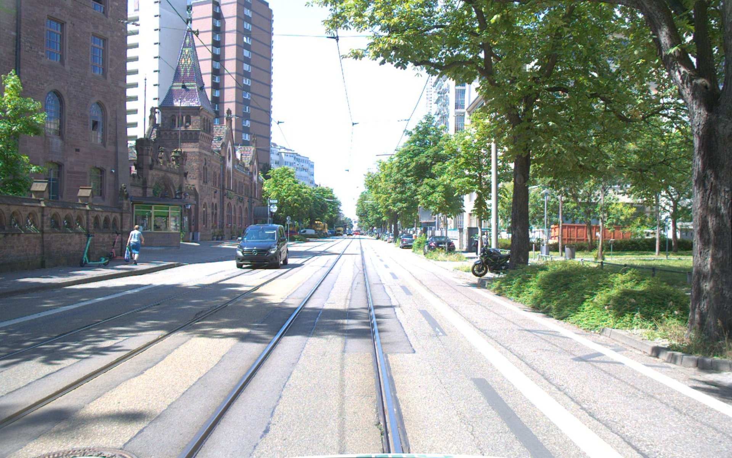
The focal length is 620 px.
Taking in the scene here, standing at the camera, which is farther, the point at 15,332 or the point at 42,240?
the point at 42,240

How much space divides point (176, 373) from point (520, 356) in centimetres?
426

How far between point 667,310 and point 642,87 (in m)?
5.29

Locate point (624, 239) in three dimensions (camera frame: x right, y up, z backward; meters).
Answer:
(19.54, -1.03, -47.70)

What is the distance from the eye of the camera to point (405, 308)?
1279 centimetres

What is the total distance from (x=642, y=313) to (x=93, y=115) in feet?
114

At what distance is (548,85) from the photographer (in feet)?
66.4

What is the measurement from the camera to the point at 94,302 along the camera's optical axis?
536 inches

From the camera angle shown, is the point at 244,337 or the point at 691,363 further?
the point at 244,337

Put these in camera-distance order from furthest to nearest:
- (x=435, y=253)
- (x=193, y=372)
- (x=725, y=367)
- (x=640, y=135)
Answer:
(x=435, y=253)
(x=640, y=135)
(x=725, y=367)
(x=193, y=372)

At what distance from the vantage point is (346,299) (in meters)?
14.3

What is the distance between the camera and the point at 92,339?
8.90 m

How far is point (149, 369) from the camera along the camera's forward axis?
22.4 ft

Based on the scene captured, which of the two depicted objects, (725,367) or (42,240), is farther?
(42,240)

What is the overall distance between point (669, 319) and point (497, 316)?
9.97 ft

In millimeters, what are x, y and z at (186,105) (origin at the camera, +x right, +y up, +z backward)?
(-17180, 10536, -57006)

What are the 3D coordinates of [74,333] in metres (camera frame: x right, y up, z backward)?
(-4.51, -1.56, -9.35)

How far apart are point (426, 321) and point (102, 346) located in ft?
17.1

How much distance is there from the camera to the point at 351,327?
10.1 metres

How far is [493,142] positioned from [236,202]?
5403 cm

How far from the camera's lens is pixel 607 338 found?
10125 mm

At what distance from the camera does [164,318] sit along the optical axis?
428 inches

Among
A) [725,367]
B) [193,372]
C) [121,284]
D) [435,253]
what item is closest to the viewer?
[193,372]
